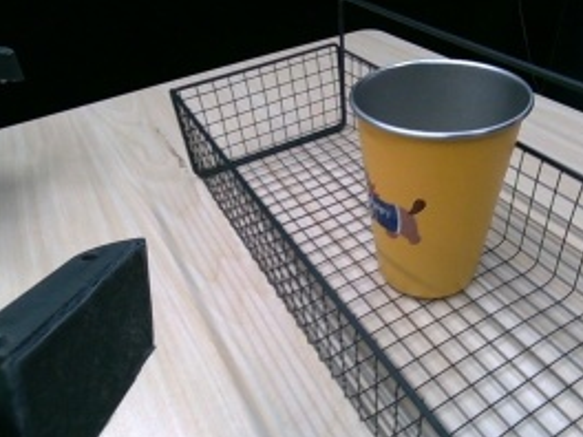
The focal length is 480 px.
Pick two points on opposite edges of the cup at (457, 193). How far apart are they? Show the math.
Real size ≈ 12.1 cm
Edges: (436, 63), (471, 278)
Apparent size = √((471 − 436)² + (278 − 63)²) = 218 px
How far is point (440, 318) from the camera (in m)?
0.267
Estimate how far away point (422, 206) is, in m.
0.228
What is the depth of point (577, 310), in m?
0.266
